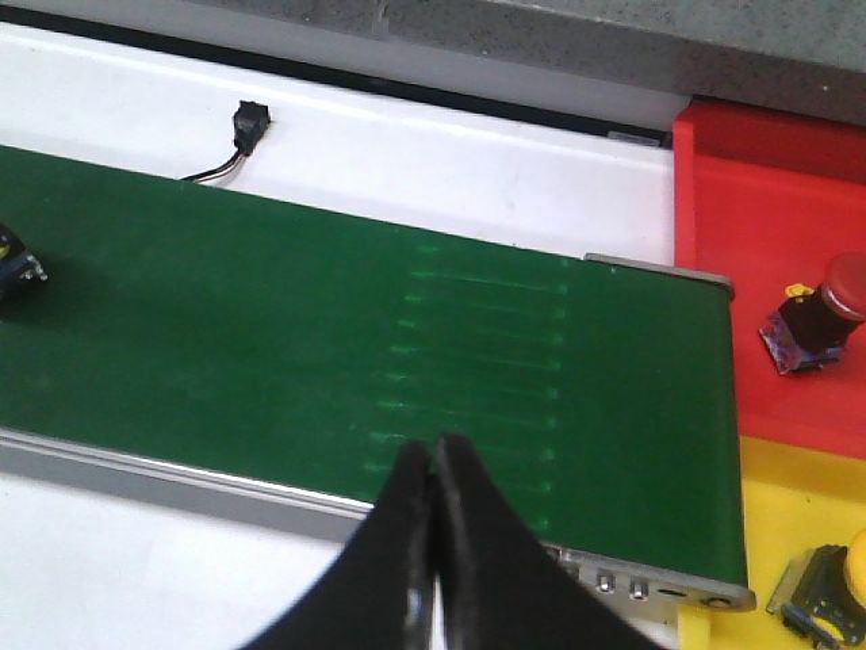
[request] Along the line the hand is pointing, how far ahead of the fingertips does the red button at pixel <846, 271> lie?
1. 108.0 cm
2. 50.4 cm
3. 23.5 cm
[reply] 3.
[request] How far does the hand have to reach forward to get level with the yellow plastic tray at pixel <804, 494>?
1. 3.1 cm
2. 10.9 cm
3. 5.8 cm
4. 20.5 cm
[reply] 4.
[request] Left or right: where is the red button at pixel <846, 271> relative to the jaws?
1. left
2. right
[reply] 2.
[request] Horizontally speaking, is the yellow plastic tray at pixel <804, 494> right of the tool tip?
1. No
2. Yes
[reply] 2.
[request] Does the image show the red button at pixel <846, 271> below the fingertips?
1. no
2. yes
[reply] 1.
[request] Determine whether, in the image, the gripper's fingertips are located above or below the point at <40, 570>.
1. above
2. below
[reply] 1.
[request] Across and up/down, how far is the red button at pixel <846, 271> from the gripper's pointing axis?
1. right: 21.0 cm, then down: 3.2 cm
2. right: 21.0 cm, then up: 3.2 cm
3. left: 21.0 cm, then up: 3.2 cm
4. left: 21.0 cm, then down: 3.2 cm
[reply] 1.
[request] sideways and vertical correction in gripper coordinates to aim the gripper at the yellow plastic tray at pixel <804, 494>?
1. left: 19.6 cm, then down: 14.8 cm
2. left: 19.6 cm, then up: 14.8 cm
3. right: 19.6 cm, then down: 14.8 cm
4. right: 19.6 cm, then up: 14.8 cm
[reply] 3.
